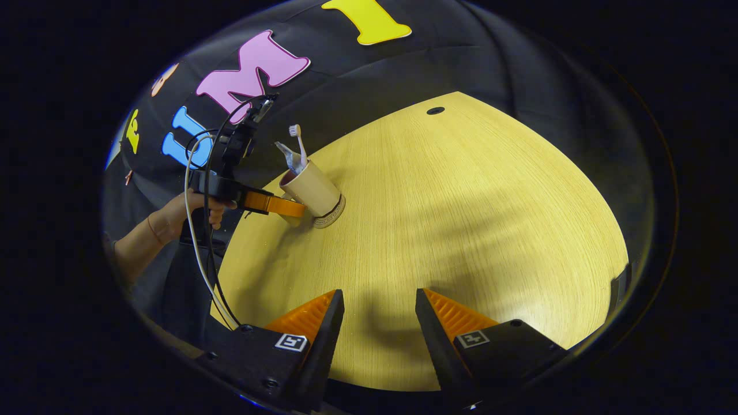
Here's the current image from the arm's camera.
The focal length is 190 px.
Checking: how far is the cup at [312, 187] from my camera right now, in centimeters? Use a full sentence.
The distance from the camera to the cup at [312, 187] is 30.6 cm.
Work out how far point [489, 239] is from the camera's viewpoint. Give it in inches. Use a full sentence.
From the lens, point [489, 239] is about 6.6 in away.
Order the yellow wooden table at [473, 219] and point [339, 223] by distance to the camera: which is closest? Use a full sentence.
Comparing the yellow wooden table at [473, 219] with point [339, 223], the nearer to the camera is the yellow wooden table at [473, 219].
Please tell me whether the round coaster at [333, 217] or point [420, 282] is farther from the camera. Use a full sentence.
Seen from the camera, of the round coaster at [333, 217] and point [420, 282] the further one is the round coaster at [333, 217].
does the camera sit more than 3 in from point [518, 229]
Yes.
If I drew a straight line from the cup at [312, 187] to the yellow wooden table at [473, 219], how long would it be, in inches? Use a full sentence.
The distance of the cup at [312, 187] from the yellow wooden table at [473, 219] is about 10.0 in.
